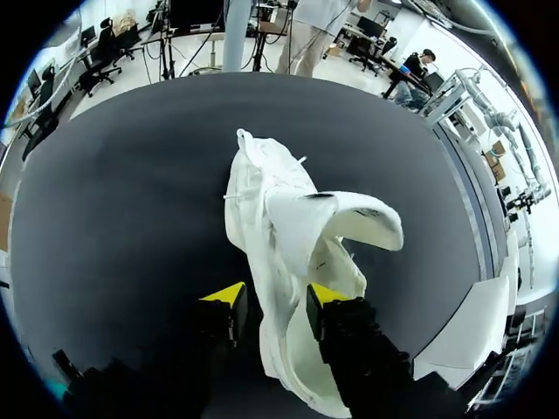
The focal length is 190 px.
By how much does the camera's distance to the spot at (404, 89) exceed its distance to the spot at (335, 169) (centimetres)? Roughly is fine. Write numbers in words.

One hundred twenty-seven centimetres.

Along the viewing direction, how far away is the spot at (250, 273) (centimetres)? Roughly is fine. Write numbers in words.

Nineteen centimetres.

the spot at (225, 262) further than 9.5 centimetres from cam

Yep.

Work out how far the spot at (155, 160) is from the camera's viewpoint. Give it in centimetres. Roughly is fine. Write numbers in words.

Twenty-one centimetres.

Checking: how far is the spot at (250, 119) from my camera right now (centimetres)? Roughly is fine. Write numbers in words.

Twenty-eight centimetres.

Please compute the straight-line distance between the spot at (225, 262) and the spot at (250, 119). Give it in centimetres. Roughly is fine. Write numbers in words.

Twenty-three centimetres.

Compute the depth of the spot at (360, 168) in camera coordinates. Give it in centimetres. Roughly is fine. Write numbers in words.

Twenty-nine centimetres.

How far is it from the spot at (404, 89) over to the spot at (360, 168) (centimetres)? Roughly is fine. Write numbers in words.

Two hundred forty-nine centimetres.

